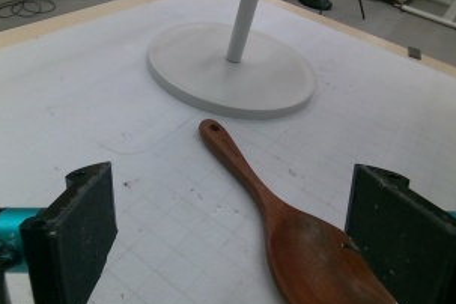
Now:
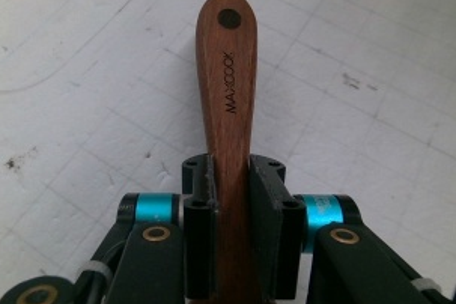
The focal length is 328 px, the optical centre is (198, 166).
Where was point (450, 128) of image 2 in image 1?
[339, 199]
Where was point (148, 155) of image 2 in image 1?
[192, 190]
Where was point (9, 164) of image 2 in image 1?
[125, 184]
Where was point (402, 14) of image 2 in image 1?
[320, 147]
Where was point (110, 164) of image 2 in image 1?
[174, 191]
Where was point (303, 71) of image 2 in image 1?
[268, 165]
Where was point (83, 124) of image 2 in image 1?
[161, 172]
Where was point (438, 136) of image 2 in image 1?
[333, 201]
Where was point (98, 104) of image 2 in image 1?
[168, 165]
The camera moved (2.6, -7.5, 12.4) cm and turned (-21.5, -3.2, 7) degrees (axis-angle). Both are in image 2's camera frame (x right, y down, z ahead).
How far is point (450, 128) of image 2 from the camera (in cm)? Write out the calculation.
Match in image 1: (339, 199)
Lens distortion: small
Corrected for the turn = (339, 199) rotated by (21.5, 3.2, -7) degrees = (364, 53)
Parallax in x = 364 - 450 = -86 px
Pixels from centre = 364 - 198 = 166 px
Depth = (focal length * move right - pixels from centre * move ahead) / parallax = (328 * 2.6 - 166 * 12.4) / (-86) = (852.8 - 2058.4) / (-86) = -1205.6 / (-86) = 14.0 cm
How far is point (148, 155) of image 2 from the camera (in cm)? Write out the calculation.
Match in image 1: (192, 190)
Lens distortion: small
Corrected for the turn = (192, 190) rotated by (21.5, 3.2, -7) degrees = (206, 63)
Parallax in y = 63 - 155 = -92 px
Pixels from centre = 63 - 166 = -103 px
Depth = (focal length * move down - pixels from centre * move ahead) / parallax = (328 * (-7.5) - (-103) * 12.4) / (-92) = (-2460 - (-1277.2)) / (-92) = -1182.8 / (-92) = 12.9 cm
